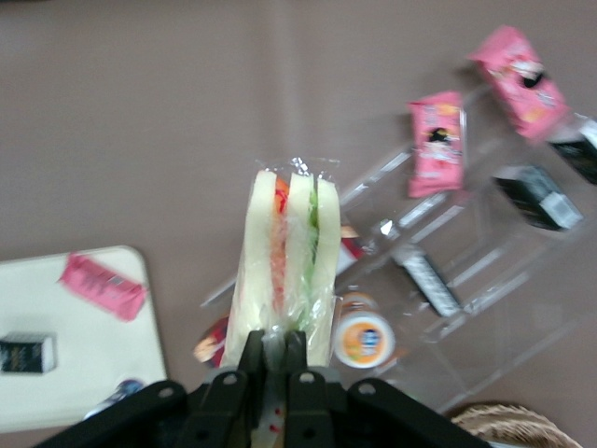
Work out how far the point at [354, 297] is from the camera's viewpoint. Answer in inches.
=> 16.5 inches
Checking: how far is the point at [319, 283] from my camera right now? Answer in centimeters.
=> 16.6 centimeters
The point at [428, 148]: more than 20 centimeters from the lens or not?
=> yes
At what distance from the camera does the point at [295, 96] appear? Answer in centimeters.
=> 50.0 centimeters
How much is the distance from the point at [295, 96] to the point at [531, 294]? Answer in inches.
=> 17.2 inches
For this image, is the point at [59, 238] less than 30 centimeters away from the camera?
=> no
